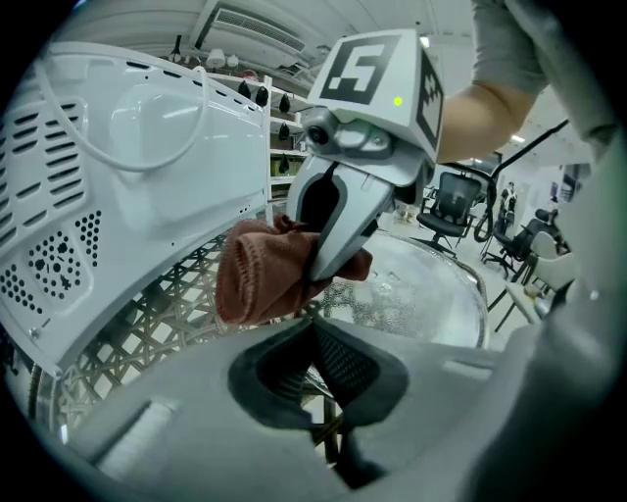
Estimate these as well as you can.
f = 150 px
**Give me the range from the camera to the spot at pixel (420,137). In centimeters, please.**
Estimated at 8cm.

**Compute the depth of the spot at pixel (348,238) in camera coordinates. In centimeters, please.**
It's roughly 12cm from the lens.

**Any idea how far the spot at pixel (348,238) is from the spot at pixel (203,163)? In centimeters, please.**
The distance is about 19cm.

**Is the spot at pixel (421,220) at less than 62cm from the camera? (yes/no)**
No

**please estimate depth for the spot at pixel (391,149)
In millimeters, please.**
97mm from the camera.

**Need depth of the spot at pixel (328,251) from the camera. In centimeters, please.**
Estimated at 13cm.

